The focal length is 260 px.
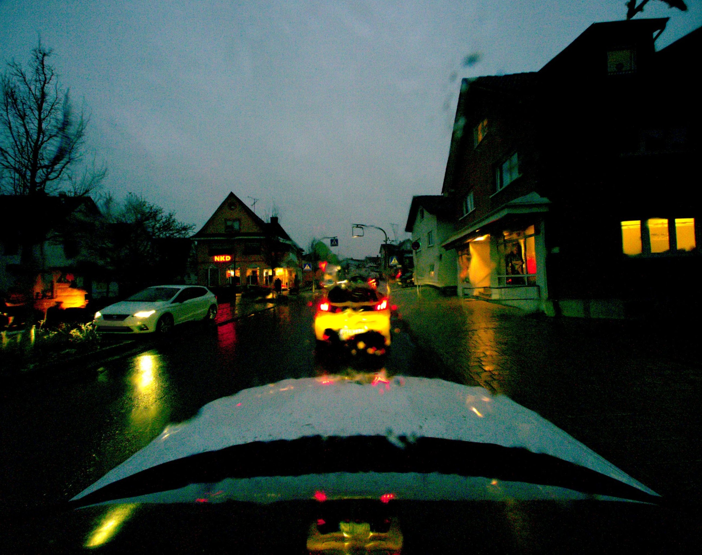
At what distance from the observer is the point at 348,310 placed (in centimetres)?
545

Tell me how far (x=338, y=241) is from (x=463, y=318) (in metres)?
21.6

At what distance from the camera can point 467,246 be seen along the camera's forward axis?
15.0 meters

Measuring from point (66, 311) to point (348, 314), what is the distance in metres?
10.9

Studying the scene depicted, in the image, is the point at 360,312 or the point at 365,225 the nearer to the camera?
the point at 360,312

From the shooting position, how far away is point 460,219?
52.6ft

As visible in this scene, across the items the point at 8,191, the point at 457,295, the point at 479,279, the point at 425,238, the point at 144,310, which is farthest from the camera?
the point at 425,238

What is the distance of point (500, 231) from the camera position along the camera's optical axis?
11069 mm

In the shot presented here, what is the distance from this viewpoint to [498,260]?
1140 cm

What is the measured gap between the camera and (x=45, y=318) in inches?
378

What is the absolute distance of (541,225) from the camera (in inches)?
330

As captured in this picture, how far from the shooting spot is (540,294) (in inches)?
335

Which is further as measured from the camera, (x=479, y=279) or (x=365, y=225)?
(x=365, y=225)

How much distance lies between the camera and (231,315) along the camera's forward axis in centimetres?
1179

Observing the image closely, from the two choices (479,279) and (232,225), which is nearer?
(479,279)

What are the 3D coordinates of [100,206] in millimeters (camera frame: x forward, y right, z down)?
(6121, -5956, -1599)

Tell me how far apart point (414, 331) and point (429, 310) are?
406cm

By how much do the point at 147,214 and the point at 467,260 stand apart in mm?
18600

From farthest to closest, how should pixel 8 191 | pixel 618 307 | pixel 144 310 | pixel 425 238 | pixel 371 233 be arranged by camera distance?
pixel 425 238
pixel 371 233
pixel 618 307
pixel 144 310
pixel 8 191

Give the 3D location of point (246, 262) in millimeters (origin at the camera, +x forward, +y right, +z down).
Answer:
(34520, -14372, -1788)

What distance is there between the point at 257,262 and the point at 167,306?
27.7m

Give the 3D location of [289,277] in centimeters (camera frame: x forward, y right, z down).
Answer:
(3649, -925, 22)

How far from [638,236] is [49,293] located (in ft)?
70.3
